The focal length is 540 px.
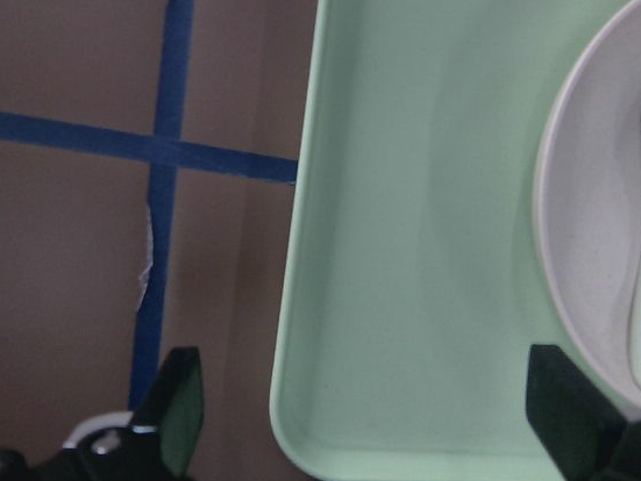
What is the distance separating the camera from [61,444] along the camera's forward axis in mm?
204

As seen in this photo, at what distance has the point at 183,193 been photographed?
207 mm

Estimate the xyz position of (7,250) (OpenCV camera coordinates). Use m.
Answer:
(-0.111, 0.004, 0.194)

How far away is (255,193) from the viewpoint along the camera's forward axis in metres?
0.213

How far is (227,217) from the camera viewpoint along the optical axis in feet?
0.693

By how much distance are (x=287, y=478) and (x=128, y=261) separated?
0.109 metres

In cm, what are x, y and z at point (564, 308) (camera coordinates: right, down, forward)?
(10.6, 3.0, 23.6)

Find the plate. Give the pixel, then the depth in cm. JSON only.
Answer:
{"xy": [581, 245], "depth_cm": 24.3}

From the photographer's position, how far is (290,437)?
0.217 metres

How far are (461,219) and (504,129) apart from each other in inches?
1.70

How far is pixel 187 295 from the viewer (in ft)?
0.689

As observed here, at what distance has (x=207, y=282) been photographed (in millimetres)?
211

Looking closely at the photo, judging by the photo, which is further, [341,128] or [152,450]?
[341,128]

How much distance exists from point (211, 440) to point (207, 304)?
55 mm

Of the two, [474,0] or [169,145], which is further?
[474,0]

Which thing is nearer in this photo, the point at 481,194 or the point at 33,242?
the point at 33,242

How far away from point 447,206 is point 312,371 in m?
0.089

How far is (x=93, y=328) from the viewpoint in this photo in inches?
7.97
